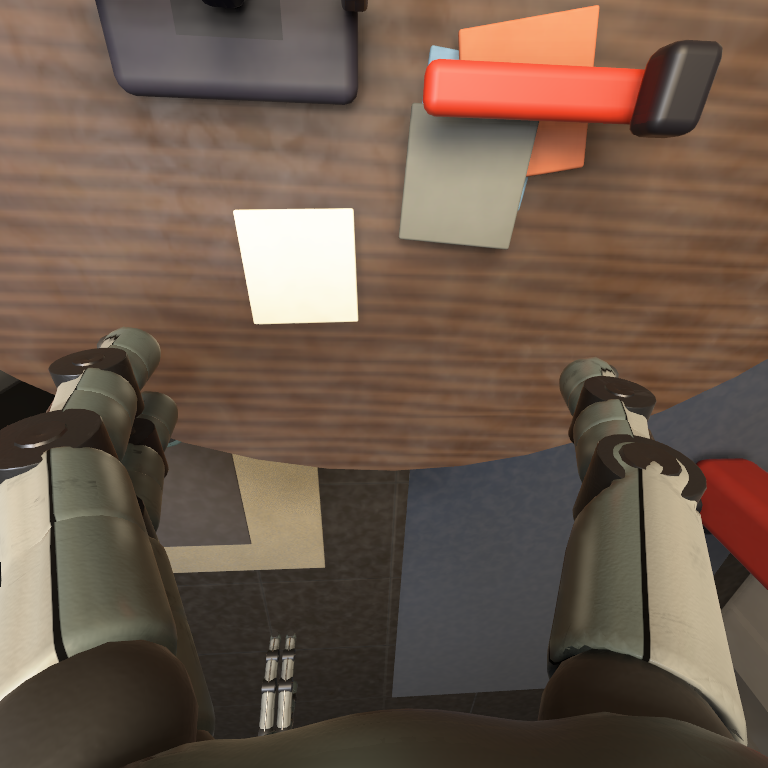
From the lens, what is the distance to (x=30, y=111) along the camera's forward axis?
260 millimetres

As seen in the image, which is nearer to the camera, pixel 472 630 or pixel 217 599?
pixel 217 599

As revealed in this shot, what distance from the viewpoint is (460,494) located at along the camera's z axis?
1517mm

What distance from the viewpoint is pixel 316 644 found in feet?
6.586

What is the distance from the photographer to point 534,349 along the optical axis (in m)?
0.373

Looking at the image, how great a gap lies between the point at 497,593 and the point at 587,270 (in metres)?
1.949

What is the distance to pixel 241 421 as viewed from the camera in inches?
15.52

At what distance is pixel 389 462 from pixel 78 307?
1.093 feet

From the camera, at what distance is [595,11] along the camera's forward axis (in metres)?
0.245

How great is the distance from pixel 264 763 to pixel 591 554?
0.179 ft

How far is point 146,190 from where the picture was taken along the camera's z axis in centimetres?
28.7

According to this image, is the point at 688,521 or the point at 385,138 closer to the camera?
the point at 688,521

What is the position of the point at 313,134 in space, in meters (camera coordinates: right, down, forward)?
(-0.052, -0.184, 0.276)

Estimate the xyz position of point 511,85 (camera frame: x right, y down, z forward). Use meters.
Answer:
(0.077, -0.179, 0.225)

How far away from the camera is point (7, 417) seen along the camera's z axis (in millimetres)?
764

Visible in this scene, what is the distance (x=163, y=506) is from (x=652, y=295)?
5.425ft

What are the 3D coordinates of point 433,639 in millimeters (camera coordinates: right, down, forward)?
(270, 1393, 2040)

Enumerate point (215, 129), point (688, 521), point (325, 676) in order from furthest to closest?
point (325, 676)
point (215, 129)
point (688, 521)

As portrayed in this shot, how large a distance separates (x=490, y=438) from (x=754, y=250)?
29.4 cm

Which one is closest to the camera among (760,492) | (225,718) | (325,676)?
(760,492)

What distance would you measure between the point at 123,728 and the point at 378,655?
255.0 cm

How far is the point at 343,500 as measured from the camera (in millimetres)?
1503

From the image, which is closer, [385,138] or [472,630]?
[385,138]
